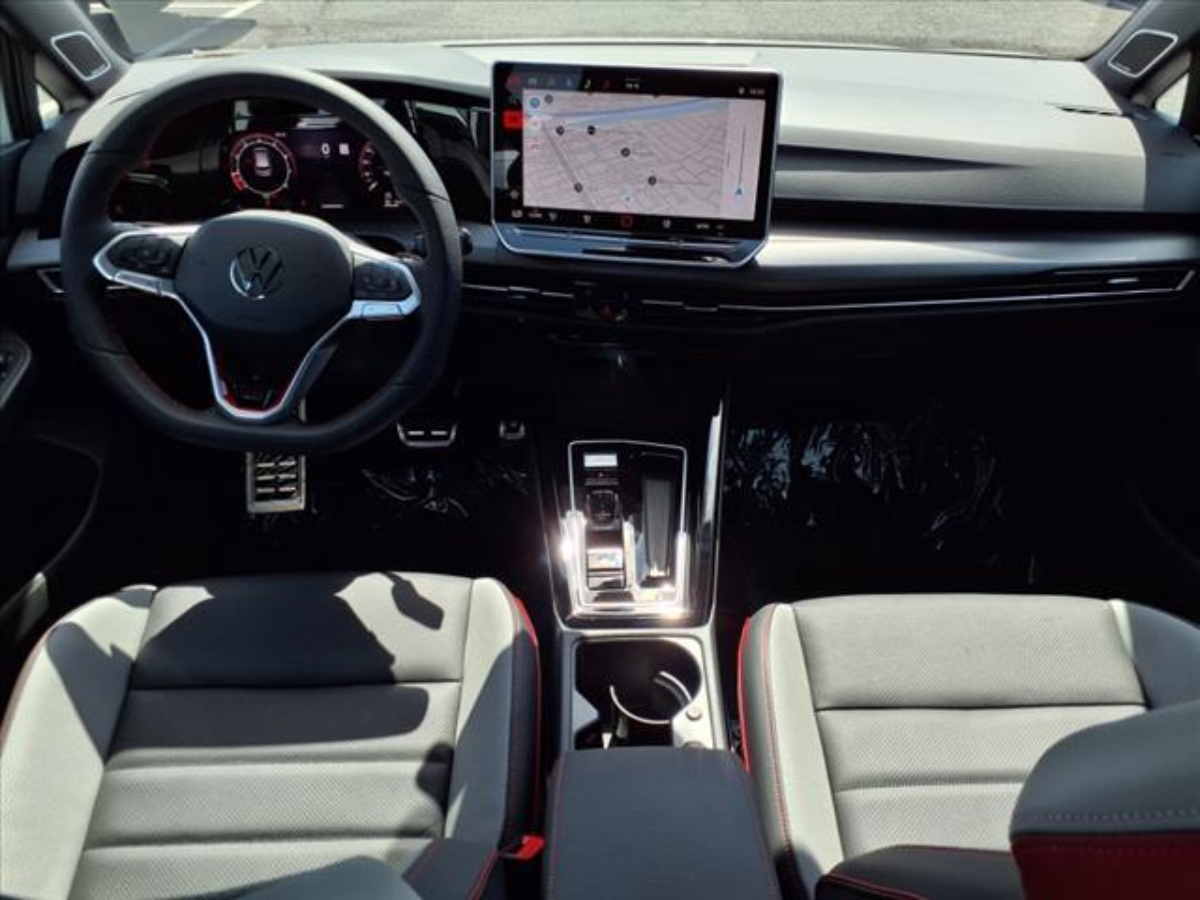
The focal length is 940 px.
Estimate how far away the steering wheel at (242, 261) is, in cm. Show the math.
Opposite edges: (59, 259), (462, 259)
Physical size ~ 38.5 cm
Apparent size = 462 - 59 = 403 px
Depth = focal length * physical size / apparent size = 940 * 38.5 / 403 = 89.8 cm
